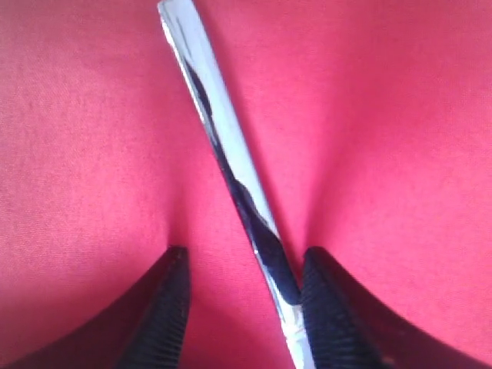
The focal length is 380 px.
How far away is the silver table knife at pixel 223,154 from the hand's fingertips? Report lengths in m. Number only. 0.040
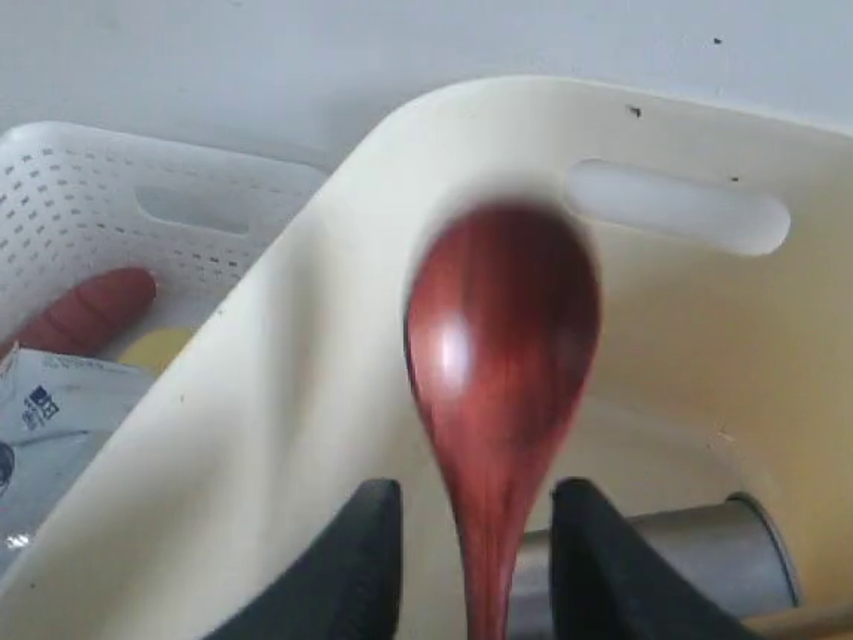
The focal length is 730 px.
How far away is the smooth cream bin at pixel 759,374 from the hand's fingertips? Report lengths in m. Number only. 0.193
